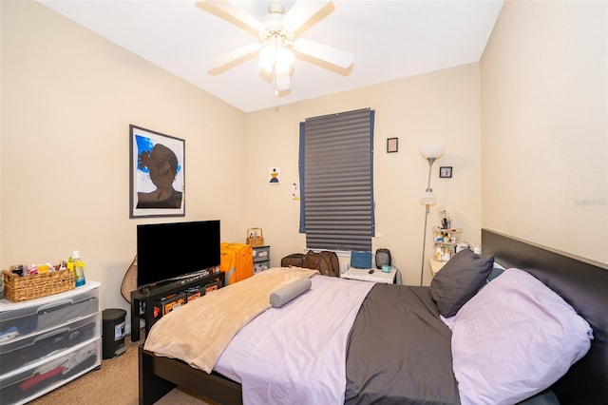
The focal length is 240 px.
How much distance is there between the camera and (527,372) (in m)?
0.86

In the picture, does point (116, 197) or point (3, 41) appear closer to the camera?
point (3, 41)

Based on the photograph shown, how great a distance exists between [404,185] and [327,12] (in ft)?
6.79

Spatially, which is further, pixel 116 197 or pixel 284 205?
pixel 284 205

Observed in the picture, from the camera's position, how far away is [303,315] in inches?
62.9

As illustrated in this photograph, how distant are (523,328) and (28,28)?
3.60 meters

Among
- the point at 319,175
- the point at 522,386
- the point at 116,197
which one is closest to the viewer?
the point at 522,386

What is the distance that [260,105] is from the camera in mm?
3941

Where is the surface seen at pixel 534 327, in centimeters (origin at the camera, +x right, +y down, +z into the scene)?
(86, 46, 91)

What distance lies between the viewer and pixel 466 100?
2844 millimetres

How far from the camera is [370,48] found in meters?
2.55

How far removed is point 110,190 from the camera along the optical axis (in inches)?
94.5

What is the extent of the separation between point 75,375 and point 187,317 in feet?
3.81

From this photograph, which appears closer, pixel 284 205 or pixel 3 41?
pixel 3 41

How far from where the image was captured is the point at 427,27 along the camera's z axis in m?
2.24

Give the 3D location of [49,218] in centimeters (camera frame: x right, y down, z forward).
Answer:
(-207, 13, 200)

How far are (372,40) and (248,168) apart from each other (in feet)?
8.66

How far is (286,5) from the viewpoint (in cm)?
199

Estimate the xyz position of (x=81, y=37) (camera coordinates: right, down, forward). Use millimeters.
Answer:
(-1985, -1469, 2180)

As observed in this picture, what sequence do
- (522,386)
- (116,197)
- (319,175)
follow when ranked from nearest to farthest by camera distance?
(522,386) → (116,197) → (319,175)

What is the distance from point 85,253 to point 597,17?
356 cm

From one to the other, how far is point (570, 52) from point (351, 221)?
2537 millimetres

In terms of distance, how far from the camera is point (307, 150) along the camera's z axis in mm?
3674
